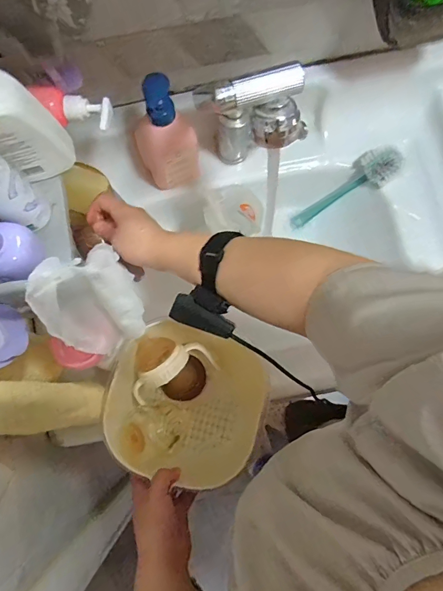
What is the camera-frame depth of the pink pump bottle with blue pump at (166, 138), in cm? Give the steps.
Edges: (149, 73), (178, 188)
Real size across the view ~ 16.3 cm
Size in the image = sqrt((178 - 149)**2 + (188 - 73)**2) = 119 px
Focal length ~ 390 px
Distance from the camera = focal length * real size / size in the image = 390 * 16.3 / 119 = 53.4 cm
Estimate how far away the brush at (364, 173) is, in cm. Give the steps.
Edges: (297, 229), (389, 146)
Real size across the view ~ 21.2 cm
Size in the image = sqrt((389 - 297)**2 + (229 - 146)**2) = 124 px
Distance from the camera = focal length * real size / size in the image = 390 * 21.2 / 124 = 66.7 cm
